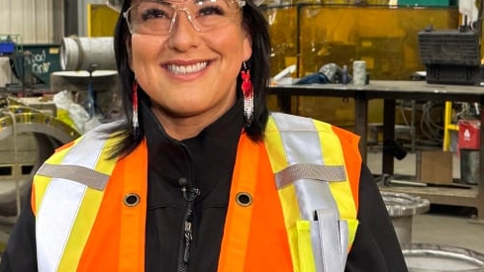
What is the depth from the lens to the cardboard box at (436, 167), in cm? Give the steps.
Edge pixels: (415, 165), (453, 165)
True size parallel to the image plane ≈ 31.5 cm
Size in the image = 453 - 415 = 38 px
Focal length ≈ 740 px
Depth = focal length · true size / size in the image = 740 · 31.5 / 38 = 613.4 cm
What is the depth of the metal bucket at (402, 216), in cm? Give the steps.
Edge pixels: (403, 193), (403, 247)
True size parallel to the image plane ≈ 27.4 cm
Size in the image = 247 - 193 = 54 px
Depth = focal length · true size / size in the image = 740 · 27.4 / 54 = 375.5 cm
